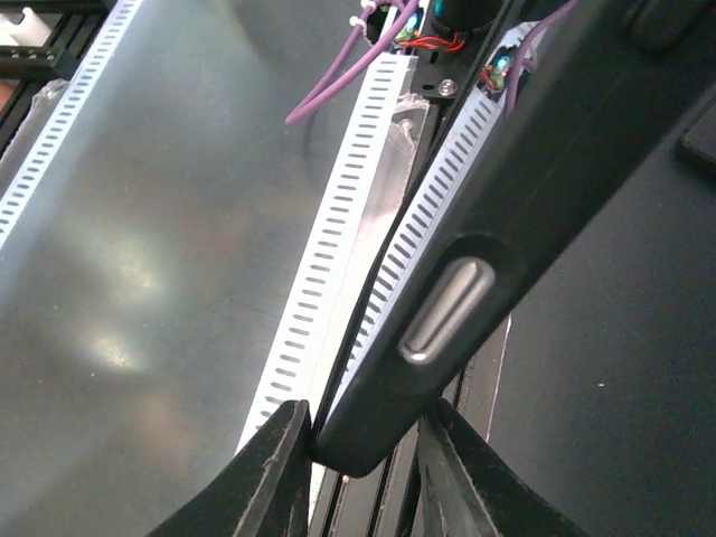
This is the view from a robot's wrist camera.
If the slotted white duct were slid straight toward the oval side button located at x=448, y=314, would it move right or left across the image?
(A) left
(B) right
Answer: B
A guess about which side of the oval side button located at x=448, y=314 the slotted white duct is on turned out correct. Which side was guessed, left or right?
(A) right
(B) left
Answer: B
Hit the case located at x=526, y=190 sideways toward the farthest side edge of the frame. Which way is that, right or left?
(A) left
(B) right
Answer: A
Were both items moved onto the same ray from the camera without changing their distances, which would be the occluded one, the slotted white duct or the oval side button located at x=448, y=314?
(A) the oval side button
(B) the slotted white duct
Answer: B
